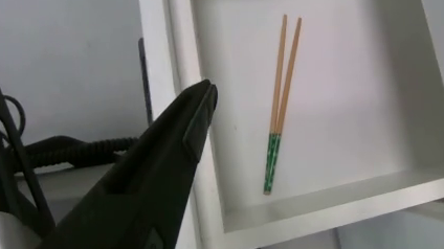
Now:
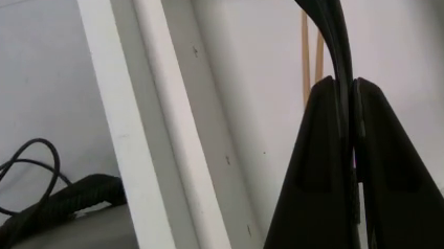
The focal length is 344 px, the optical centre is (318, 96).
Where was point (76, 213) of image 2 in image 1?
[34, 171]
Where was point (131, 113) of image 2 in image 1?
[163, 67]
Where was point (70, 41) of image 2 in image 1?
[44, 11]
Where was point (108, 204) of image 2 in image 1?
[69, 166]
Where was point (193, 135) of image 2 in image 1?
hidden
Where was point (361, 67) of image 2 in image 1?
[324, 74]
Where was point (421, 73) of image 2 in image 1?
[369, 86]
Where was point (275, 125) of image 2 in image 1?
[248, 109]
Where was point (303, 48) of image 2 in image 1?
[279, 51]
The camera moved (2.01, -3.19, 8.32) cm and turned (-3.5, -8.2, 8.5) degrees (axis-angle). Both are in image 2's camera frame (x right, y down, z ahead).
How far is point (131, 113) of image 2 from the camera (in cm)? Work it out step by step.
In image 1: (163, 67)
Lens distortion: small
With the camera's turn undone = (163, 67) rotated by (3.5, 8.2, -8.5) degrees = (214, 66)
Parallax in x = 214 - 131 = 83 px
Pixels from centre = 214 - 318 = -104 px
Depth = (focal length × move right - pixels from centre × move ahead) / parallax = (344 × 2.01 - (-104) × 8.32) / 83 = (691.44 - (-865.28)) / 83 = 1556.72 / 83 = 18.8 cm
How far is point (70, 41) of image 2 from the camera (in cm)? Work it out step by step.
In image 1: (44, 11)
Lens distortion: small
With the camera's turn undone = (44, 11) rotated by (3.5, 8.2, -8.5) degrees = (104, 33)
Parallax in x = 104 - 70 = 34 px
Pixels from centre = 104 - 318 = -214 px
Depth = (focal length × move right - pixels from centre × move ahead) / parallax = (344 × 2.01 - (-214) × 8.32) / 34 = (691.44 - (-1780.48)) / 34 = 2471.92 / 34 = 72.7 cm
